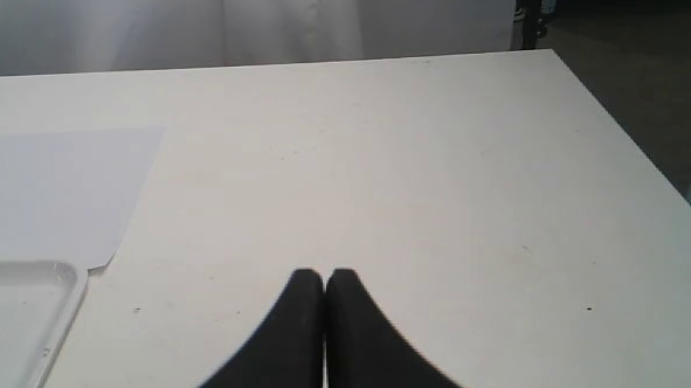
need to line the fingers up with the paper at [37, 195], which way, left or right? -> left
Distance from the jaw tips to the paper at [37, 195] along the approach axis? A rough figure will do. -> roughly 14 in
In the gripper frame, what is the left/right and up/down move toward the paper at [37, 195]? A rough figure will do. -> left: 9 in, down: 4 in
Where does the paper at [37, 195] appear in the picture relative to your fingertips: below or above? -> above
